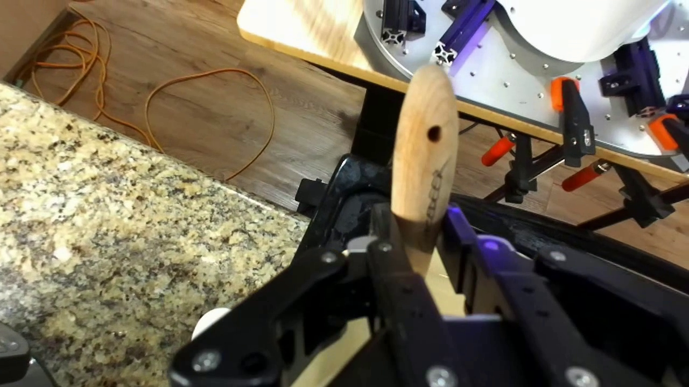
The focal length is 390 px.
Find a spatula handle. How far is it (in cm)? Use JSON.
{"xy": [426, 150], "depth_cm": 14.2}
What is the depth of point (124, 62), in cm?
139.9
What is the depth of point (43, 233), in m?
0.390
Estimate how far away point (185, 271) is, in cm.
39.2
